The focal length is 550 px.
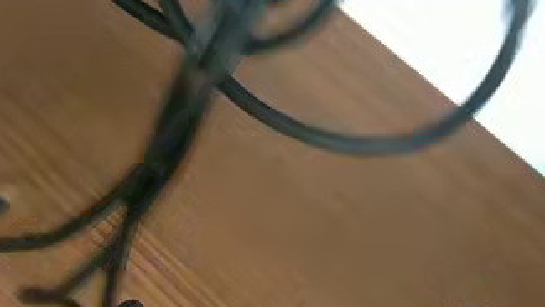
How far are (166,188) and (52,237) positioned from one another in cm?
9.9

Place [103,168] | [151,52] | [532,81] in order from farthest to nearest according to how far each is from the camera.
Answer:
[532,81]
[151,52]
[103,168]

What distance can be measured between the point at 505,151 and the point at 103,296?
497mm

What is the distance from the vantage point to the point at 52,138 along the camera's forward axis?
1.530 ft

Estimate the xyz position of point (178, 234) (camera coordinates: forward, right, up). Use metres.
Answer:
(0.463, -0.078, -0.067)

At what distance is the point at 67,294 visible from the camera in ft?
1.345

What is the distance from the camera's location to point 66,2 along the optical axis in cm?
54.2

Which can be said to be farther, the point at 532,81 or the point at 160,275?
the point at 532,81

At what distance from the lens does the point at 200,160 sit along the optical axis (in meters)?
0.506

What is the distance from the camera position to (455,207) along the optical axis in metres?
0.588

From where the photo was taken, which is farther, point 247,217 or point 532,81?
point 532,81

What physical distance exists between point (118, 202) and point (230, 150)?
0.117m

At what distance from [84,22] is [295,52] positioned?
0.742 ft

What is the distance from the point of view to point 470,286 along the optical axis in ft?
1.777

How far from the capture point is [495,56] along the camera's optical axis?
60.5 cm

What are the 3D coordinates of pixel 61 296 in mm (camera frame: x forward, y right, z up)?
(408, -154, -104)

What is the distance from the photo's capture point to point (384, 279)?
511 mm

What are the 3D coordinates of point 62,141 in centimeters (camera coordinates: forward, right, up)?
(46.9, -17.6, 1.0)

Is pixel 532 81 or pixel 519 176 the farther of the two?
pixel 519 176

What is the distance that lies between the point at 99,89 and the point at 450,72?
405mm

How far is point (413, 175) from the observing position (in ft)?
1.932

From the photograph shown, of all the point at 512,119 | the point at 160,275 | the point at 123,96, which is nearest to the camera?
the point at 160,275

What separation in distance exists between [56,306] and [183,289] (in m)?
0.093
